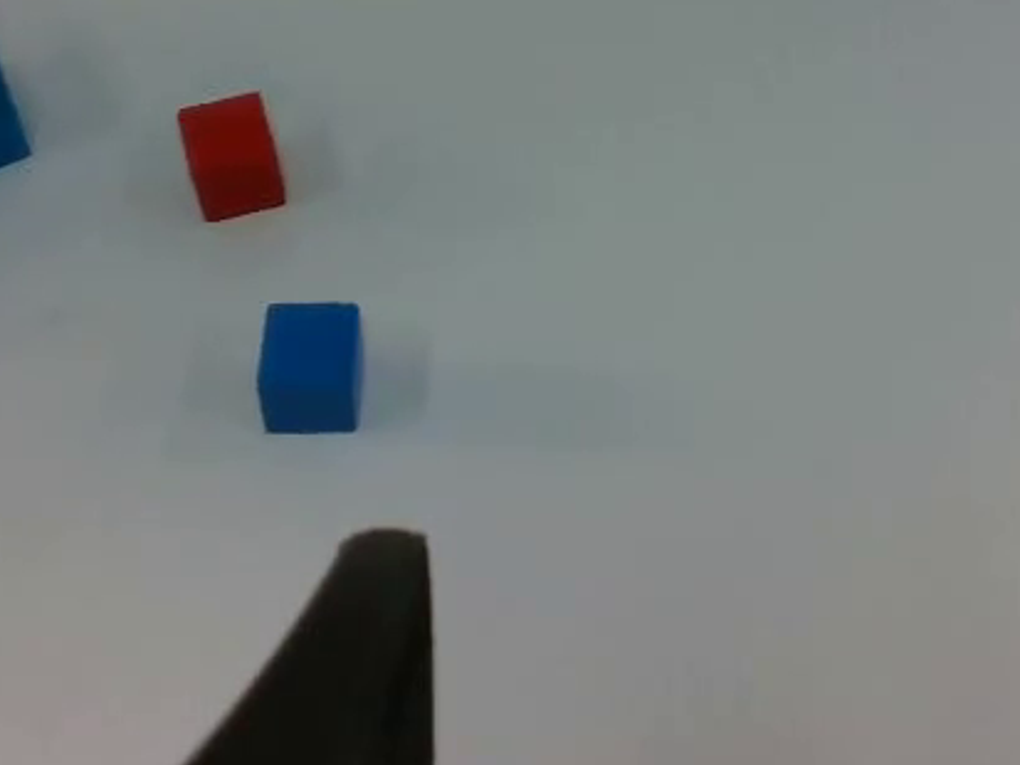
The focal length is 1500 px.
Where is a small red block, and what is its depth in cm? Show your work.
Location: (230, 146)
Edges: (218, 102), (245, 212)
Span in pixels = sqrt((245 - 218)**2 + (212 - 102)**2) = 113 px
Physical span ~ 3.8 cm
Distance = focal length * physical span / span in pixels = 1500 * 3.8 / 113 = 50.4 cm
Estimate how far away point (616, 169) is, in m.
0.523
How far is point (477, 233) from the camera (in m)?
0.506
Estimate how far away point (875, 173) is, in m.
0.518
